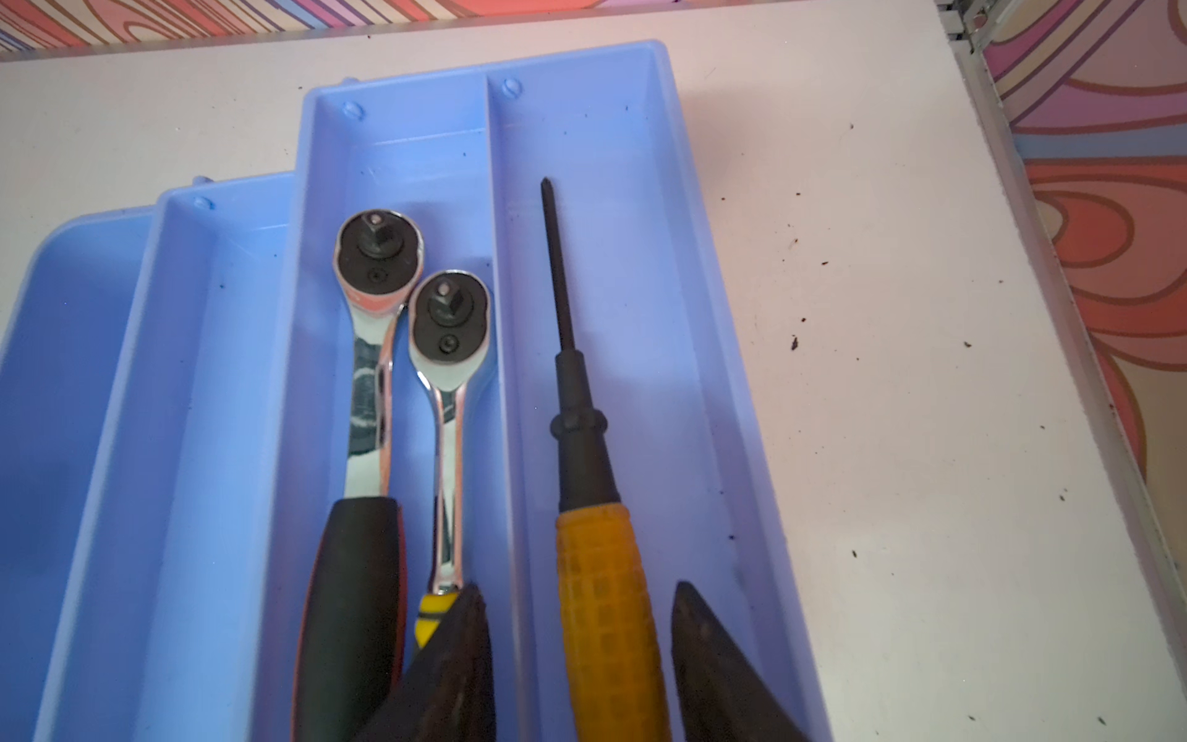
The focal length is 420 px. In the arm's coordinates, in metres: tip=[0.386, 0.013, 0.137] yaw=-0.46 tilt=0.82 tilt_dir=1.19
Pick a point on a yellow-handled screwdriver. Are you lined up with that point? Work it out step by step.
Yellow-handled screwdriver: at (612, 647)
Going straight down, the gripper lands at: (564, 607)
Error right in the picture ~ 0.010 m
Error up in the picture ~ -0.004 m
Picture right, in the arm's axes = (cos(yaw), sin(yaw)) = (cos(-0.46), sin(-0.46)) = (0.896, -0.444)
Picture up, in the arm's axes = (-sin(yaw), cos(yaw)) = (0.444, 0.896)
Move = error right * picture right + error up * picture up = 0.010 * (0.896, -0.444) + (-0.004) * (0.444, 0.896) = (0.007, -0.008) m
Target = tip + move = (0.386, 0.013) + (0.007, -0.008) = (0.393, 0.005) m
Distance to move = sqrt(0.007**2 + (-0.008)**2) = 0.011 m
Lined up (within 0.02 m)? 0.011 < 0.02, so yes
